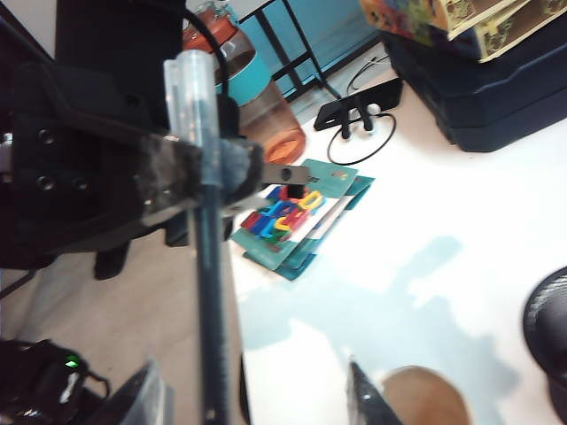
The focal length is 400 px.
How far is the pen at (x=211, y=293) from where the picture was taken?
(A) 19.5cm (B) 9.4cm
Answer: B
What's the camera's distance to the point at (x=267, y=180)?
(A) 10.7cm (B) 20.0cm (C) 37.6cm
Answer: B
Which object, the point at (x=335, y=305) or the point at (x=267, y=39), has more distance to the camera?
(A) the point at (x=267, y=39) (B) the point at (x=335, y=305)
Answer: A
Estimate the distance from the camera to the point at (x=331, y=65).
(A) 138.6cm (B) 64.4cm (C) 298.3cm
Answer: C
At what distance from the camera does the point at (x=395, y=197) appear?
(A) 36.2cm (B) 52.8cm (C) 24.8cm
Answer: B
